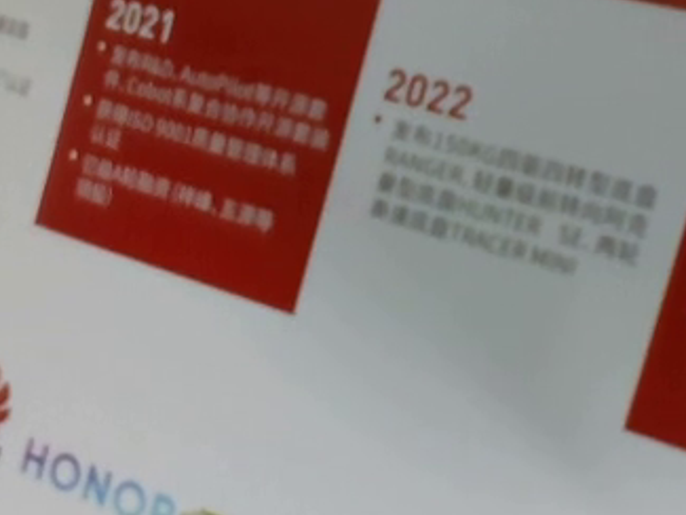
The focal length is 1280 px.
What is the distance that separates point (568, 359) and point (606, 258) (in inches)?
0.46

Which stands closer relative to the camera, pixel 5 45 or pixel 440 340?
pixel 440 340

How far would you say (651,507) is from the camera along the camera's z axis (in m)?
0.131

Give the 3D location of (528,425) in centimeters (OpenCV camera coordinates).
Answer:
(2.0, 1.8, 13.8)

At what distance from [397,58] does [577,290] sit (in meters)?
0.034

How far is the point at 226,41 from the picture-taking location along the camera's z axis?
15.8 cm

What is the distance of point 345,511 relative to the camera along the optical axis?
14.7 centimetres

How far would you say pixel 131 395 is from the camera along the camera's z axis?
0.531ft

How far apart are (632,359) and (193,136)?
0.201ft

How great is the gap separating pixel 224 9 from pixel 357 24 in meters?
0.019

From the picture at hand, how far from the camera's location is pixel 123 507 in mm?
161

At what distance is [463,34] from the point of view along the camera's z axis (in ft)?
0.471

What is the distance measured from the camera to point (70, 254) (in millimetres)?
168

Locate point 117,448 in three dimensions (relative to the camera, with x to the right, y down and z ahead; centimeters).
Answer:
(-2.8, 2.4, 16.2)

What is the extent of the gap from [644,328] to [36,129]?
0.282 ft

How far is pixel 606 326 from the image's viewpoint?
0.134 metres

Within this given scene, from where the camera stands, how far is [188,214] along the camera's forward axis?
159 millimetres

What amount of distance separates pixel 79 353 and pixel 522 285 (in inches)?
2.38

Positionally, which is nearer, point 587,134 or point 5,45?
point 587,134

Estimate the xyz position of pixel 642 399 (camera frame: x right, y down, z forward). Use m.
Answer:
(0.031, 0.015, 0.132)
